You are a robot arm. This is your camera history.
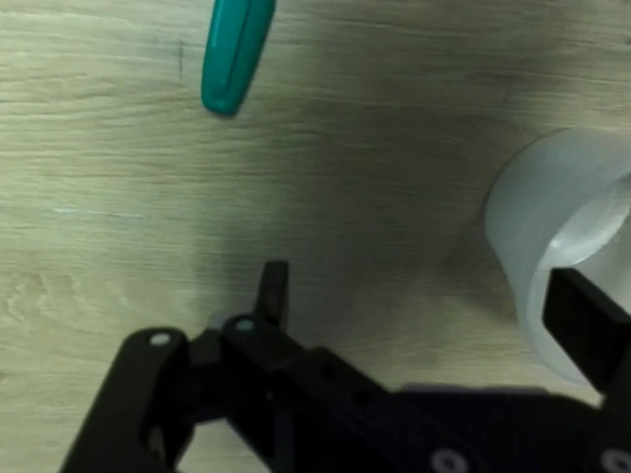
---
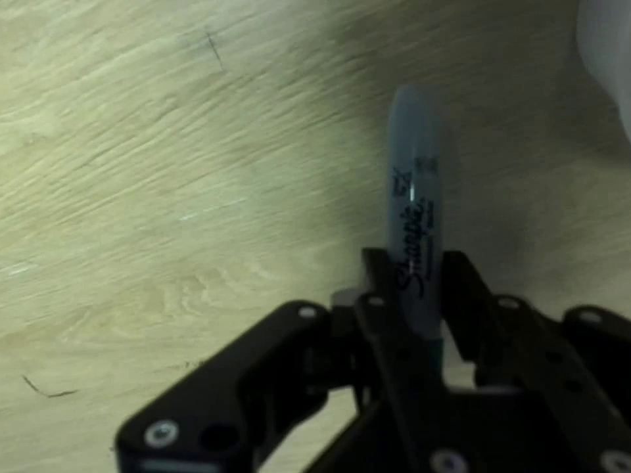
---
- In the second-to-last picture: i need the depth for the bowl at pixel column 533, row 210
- 19.8 cm from the camera.
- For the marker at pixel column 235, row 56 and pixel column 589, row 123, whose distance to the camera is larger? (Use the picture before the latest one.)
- Pixel column 589, row 123 is farther.
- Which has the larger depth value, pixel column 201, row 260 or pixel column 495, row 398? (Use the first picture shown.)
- Farther: pixel column 201, row 260
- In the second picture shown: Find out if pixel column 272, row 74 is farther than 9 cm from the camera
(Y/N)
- Y
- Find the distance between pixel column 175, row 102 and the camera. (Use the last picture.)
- Close to 23.9 cm.
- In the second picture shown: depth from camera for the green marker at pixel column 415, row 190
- Around 15.9 cm.
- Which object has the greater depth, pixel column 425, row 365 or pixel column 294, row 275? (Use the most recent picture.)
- It would be pixel column 294, row 275.
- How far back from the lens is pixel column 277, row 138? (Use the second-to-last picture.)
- 22.8 cm, roughly.
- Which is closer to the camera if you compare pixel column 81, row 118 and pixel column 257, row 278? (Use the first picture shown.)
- Pixel column 81, row 118, I think.
